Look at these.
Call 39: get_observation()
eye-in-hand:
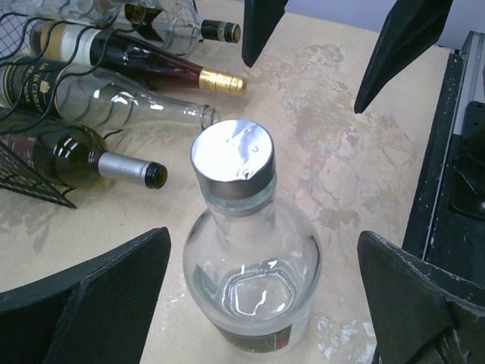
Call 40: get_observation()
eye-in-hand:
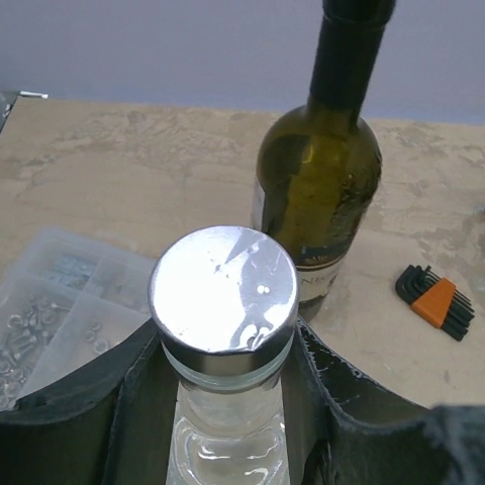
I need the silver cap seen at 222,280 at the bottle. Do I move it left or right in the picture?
right
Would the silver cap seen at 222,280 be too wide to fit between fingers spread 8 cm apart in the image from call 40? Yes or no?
no
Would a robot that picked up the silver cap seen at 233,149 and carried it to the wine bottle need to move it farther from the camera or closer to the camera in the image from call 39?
farther
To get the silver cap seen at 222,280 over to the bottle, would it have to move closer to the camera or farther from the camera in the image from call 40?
farther
